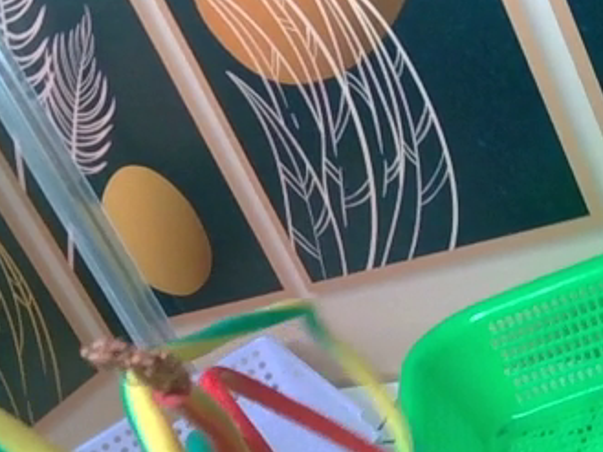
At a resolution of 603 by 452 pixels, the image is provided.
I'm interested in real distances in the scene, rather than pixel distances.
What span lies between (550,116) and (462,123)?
7.4 cm

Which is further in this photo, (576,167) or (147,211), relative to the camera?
(147,211)

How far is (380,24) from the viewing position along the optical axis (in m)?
0.63

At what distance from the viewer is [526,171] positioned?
2.046ft

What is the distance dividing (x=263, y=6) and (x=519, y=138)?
26.2 cm

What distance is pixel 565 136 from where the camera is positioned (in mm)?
596

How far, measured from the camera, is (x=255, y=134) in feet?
2.47

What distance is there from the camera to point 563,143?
599 millimetres

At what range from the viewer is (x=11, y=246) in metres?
0.86

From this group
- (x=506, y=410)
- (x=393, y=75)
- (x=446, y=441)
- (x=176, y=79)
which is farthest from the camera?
(x=176, y=79)

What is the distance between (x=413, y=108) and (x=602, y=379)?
27.5 centimetres

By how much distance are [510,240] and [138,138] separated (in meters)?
0.43

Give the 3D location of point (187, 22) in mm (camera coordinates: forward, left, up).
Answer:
(731, 114, 203)

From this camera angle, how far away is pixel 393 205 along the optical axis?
707 millimetres

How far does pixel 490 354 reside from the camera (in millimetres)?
580

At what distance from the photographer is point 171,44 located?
755 millimetres

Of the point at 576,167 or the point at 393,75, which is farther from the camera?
the point at 393,75

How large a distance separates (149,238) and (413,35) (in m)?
0.44

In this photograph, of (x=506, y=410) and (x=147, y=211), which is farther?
(x=147, y=211)

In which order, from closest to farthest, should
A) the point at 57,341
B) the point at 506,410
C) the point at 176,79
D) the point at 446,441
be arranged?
the point at 446,441 → the point at 506,410 → the point at 176,79 → the point at 57,341

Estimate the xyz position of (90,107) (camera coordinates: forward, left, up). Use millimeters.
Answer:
(856, 251, 141)

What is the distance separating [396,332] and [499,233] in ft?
0.56

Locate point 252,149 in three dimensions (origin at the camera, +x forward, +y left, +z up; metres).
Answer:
(0.762, 0.052, 0.080)
